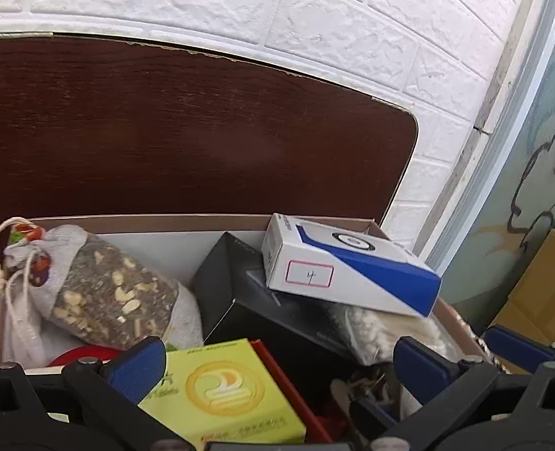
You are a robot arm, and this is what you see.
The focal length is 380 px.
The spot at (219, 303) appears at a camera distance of 20.3 centimeters.
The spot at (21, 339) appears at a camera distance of 14.8 centimeters.
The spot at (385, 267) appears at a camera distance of 22.9 centimeters.
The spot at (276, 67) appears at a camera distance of 26.7 centimeters.
